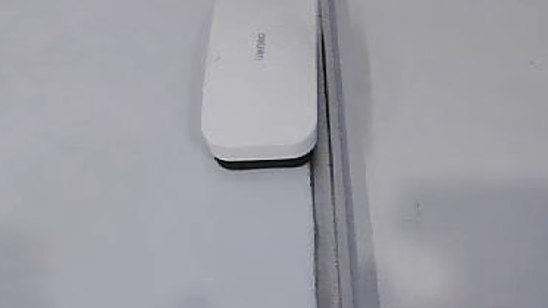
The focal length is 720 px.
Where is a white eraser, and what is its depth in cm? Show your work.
Pixel: (259, 93)
Opposite edges: (204, 78), (316, 78)
Apparent size = 316 - 204 = 112 px
Real size ≈ 6.1 cm
Depth = focal length * real size / apparent size = 720 * 6.1 / 112 = 39.2 cm
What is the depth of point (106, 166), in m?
0.390
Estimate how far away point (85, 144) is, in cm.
40.1
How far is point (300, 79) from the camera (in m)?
0.389
